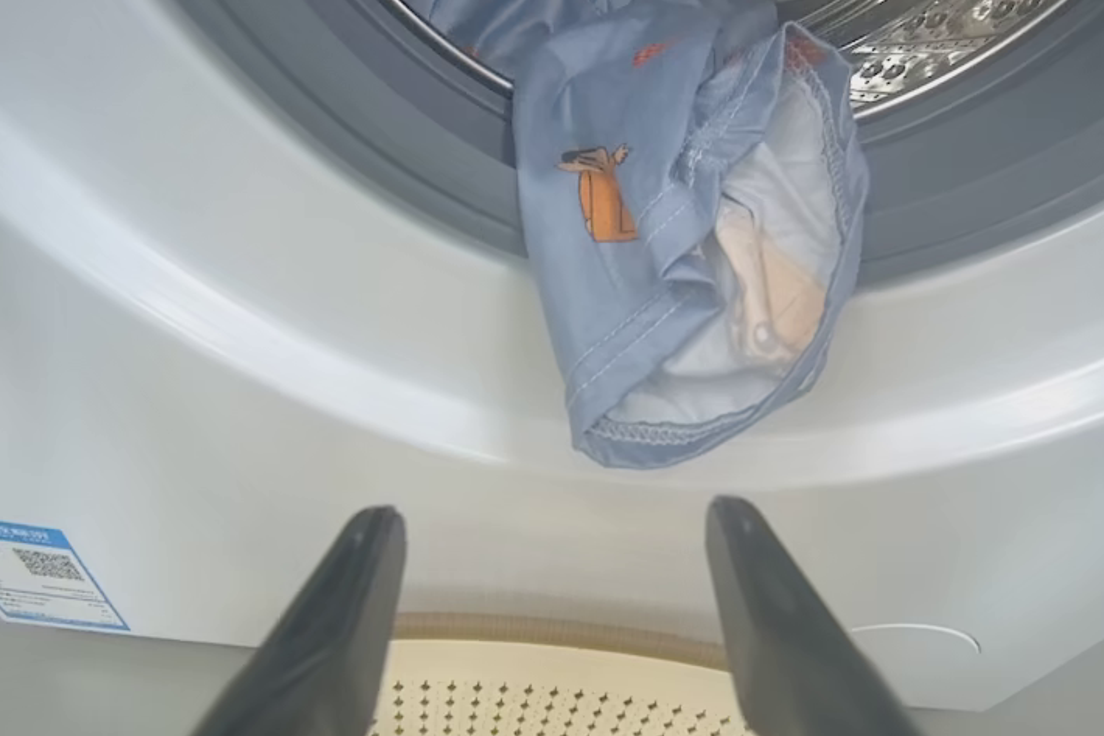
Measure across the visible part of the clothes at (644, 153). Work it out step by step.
True size ≈ 9.3 cm
Edges: (519, 202), (851, 73)
Apparent size = √((851 − 519)² + (202 − 73)²) = 356 px
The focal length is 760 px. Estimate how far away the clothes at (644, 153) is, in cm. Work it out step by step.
Depth = focal length × true size ÷ apparent size = 760 × 9.3 ÷ 356 = 19.9 cm
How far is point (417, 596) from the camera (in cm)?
34.6
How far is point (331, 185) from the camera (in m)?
0.207
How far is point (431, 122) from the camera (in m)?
0.213
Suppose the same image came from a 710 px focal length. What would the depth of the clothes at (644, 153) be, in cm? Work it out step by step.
Depth = focal length × true size ÷ apparent size = 710 × 9.3 ÷ 356 = 18.5 cm
